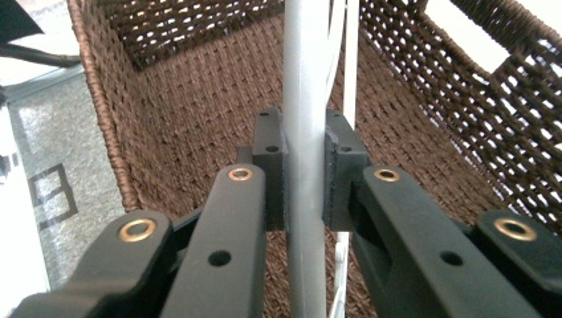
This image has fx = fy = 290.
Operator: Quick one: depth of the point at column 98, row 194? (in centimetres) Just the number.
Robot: 71.6
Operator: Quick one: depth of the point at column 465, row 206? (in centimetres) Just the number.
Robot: 24.7
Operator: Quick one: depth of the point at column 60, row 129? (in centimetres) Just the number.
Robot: 79.2
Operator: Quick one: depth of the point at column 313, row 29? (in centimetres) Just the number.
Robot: 8.7
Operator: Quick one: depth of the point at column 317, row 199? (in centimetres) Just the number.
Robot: 9.6
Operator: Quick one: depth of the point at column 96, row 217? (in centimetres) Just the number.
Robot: 69.2
